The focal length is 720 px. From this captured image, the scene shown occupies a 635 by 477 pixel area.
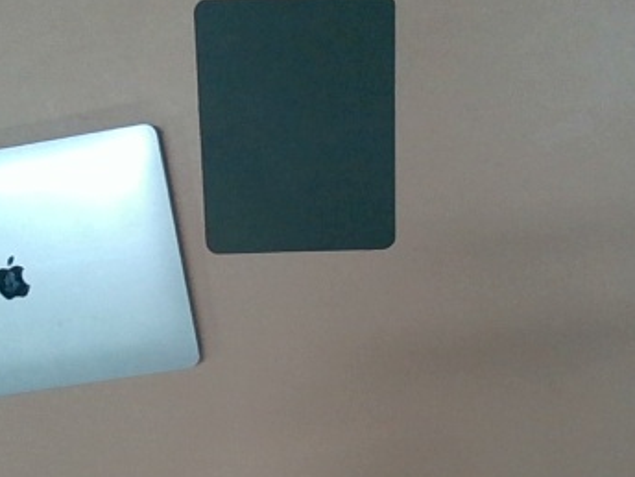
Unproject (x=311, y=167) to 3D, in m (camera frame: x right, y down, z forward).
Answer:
(-0.006, -0.059, 0.621)

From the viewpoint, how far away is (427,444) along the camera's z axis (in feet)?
2.132

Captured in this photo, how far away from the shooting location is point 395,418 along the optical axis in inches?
25.45

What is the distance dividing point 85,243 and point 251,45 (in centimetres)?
21.7

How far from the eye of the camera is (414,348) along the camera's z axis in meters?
0.640

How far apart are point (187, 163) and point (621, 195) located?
373mm

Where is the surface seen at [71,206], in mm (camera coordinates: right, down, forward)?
(-211, -27, 610)

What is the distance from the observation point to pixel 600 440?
0.654 metres

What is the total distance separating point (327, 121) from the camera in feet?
2.023

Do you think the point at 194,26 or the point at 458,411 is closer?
the point at 194,26

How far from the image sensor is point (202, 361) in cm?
63.6

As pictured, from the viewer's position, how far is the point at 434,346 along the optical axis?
64.1cm

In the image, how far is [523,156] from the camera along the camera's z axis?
24.66 inches

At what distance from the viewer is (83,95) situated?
611 millimetres

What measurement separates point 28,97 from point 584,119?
0.468 metres

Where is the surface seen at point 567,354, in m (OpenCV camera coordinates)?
(0.225, 0.105, 0.645)

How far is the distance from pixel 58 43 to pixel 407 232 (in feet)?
1.090

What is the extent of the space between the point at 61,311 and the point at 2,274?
6.0cm

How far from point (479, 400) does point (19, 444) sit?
42.8 centimetres
